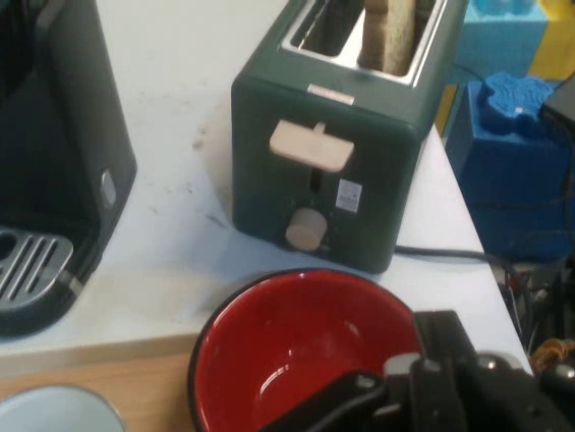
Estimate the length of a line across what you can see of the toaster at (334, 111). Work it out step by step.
Real size ≈ 12.5 cm
Edge pixels: (235, 80), (424, 139)
Size in the image = √((424 − 235)² + (139 − 80)²) = 198 px
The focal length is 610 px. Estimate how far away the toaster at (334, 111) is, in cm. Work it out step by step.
Distance from the camera = focal length × real size / size in the image = 610 × 12.5 / 198 = 38.5 cm
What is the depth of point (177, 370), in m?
0.428
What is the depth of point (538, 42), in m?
1.274
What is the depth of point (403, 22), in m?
0.462
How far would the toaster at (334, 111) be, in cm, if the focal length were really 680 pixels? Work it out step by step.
Distance from the camera = focal length × real size / size in the image = 680 × 12.5 / 198 = 42.9 cm
